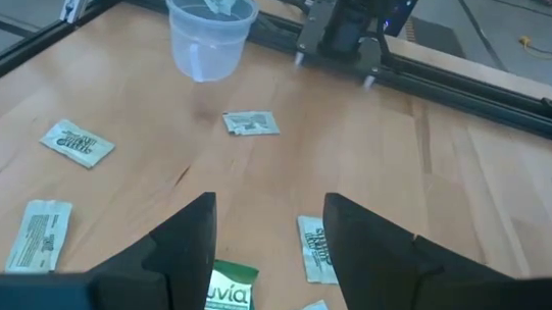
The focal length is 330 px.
Question: Which side edge of the image is the white packet at <45, 222> not close to, left or right? Return JSON.
Answer: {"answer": "right"}

Question: Sorting detections by x descending, would the white packet at <45, 222> come before or after an object sitting exactly at the image centre? Return JSON.
Answer: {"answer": "after"}

